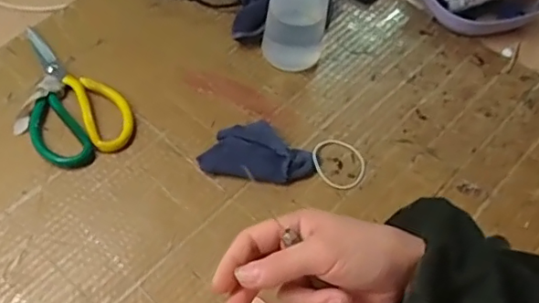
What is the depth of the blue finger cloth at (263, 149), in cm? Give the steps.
Edge pixels: (198, 156), (315, 172)
True size parallel to the image plane ≈ 11.7 cm
Size in pixels = √((315 - 198)² + (172 - 156)²) = 118 px
Focal length ≈ 570 px
Depth = focal length × true size / size in pixels = 570 × 11.7 / 118 = 56.5 cm
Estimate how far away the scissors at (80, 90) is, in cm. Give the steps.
Edge pixels: (27, 37), (135, 116)
True size parallel to the image plane ≈ 14.1 cm
Size in pixels = √((135 - 27)² + (116 - 37)²) = 134 px
Depth = focal length × true size / size in pixels = 570 × 14.1 / 134 = 60.0 cm
